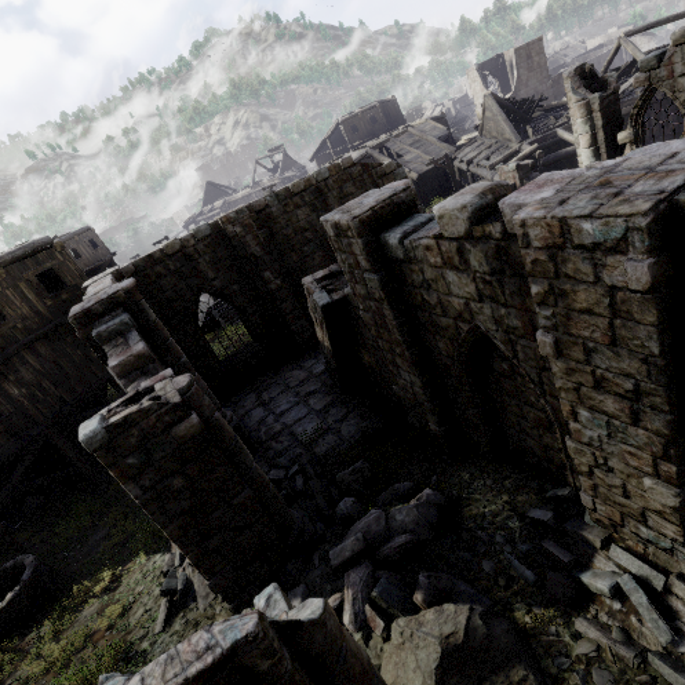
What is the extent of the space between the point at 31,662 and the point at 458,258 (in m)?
11.8

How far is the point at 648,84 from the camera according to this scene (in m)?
14.9

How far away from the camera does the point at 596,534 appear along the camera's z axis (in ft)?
19.6

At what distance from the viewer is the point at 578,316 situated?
13.9ft

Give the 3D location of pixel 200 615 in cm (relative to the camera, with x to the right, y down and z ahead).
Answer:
(-267, 514, 874)

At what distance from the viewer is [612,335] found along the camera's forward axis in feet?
13.2

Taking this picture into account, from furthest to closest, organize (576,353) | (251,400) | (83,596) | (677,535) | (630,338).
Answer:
(251,400)
(83,596)
(677,535)
(576,353)
(630,338)

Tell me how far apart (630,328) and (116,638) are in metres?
10.6

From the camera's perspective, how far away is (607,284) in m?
3.75

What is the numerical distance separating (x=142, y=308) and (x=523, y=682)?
10.6 meters

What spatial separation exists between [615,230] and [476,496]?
609 cm

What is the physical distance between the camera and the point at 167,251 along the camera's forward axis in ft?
50.9

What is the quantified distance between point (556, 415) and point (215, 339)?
26486 millimetres

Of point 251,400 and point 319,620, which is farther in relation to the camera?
point 251,400

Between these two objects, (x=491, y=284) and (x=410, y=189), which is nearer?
(x=491, y=284)

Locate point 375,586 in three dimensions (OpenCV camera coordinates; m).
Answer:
(0.51, 3.61, 6.72)

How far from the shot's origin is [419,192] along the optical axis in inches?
1451

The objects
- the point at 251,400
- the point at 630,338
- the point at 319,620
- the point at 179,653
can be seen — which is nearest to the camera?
the point at 179,653

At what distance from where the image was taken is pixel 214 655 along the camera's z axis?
2380mm

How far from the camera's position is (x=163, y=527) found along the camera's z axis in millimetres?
6974

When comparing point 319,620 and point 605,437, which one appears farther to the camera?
point 605,437

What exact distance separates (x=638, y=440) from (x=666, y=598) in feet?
6.79

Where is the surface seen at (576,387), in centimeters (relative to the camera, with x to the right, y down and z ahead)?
(263, 50, 486)
